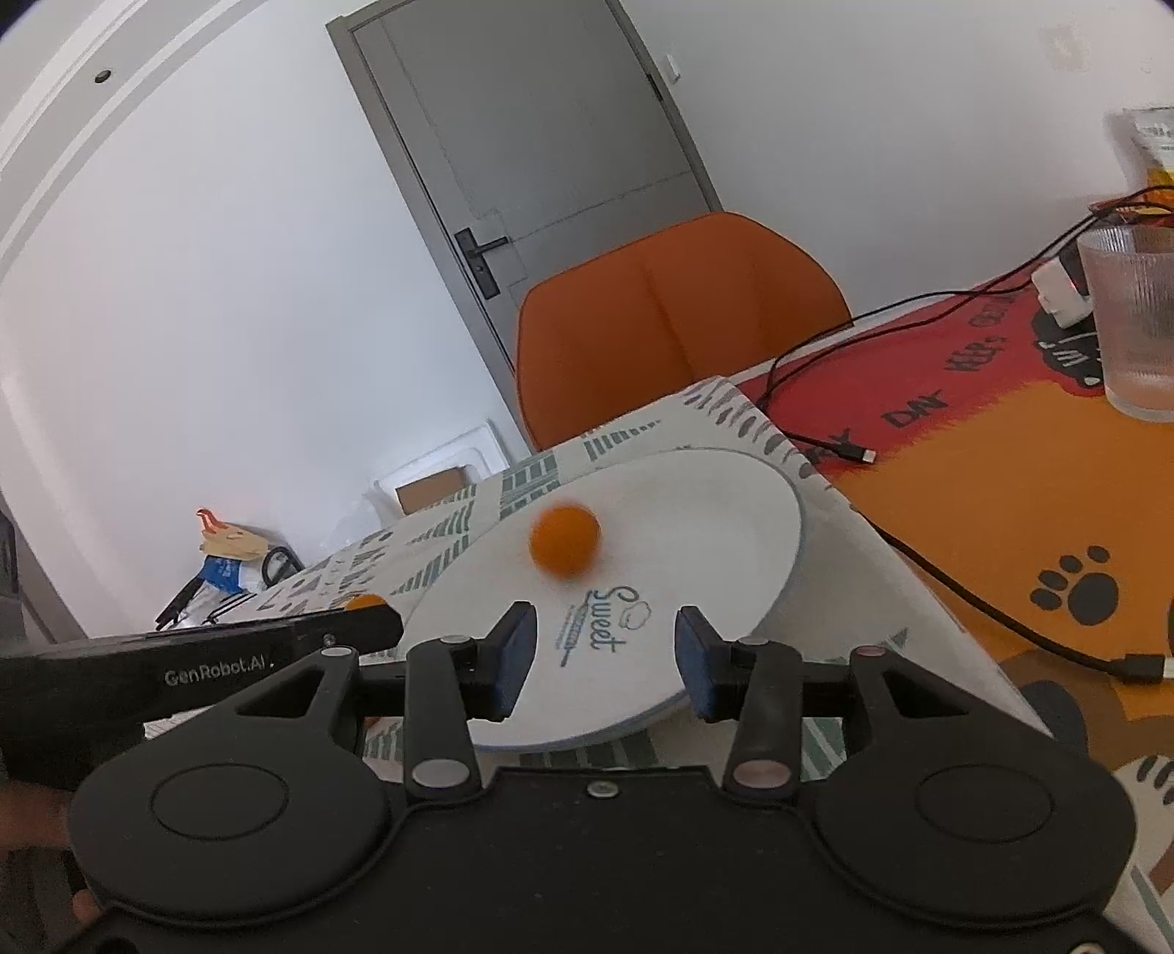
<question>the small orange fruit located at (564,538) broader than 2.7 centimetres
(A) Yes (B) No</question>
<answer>(A)</answer>
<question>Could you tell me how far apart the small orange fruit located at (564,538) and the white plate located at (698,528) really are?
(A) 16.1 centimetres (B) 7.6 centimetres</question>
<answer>(B)</answer>
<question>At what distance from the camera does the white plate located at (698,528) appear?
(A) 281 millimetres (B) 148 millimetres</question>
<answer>(A)</answer>
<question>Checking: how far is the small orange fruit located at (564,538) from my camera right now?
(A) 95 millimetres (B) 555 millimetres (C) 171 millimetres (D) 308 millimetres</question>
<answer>(D)</answer>
